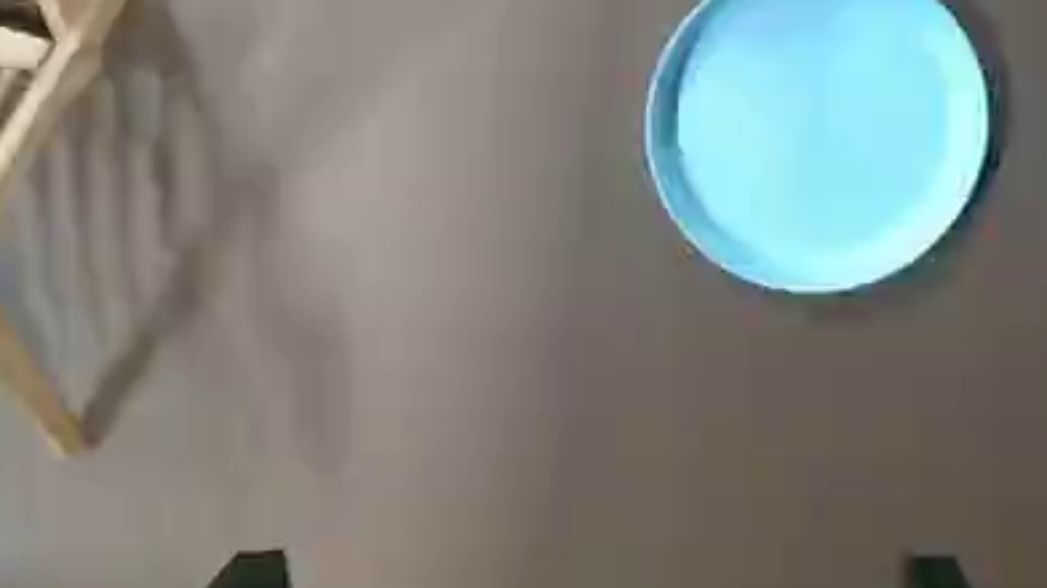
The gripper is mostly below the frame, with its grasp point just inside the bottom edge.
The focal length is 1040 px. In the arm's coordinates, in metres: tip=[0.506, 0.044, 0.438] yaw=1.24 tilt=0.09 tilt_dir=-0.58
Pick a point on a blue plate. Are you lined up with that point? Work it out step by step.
Blue plate: pixel (821, 92)
Spot straight below the gripper: (664, 142)
Error right in the image ~ 0.087 m
Error up in the image ~ 0.026 m
Image right, in the arm's axes = (cos(yaw), sin(yaw)) = (cos(1.24), sin(1.24)) = (0.325, 0.946)
Image up, in the arm's axes = (-sin(yaw), cos(yaw)) = (-0.946, 0.325)
Move = error right * image right + error up * image up = 0.087 * (0.325, 0.946) + 0.026 * (-0.946, 0.325) = (0.004, 0.091) m
New position = tip + move = (0.506, 0.044) + (0.004, 0.091) = (0.510, 0.135) m
Distance to move = sqrt(0.004**2 + 0.091**2) = 0.091 m
Lined up (within 0.02 m)? 0.091 >= 0.02, so no
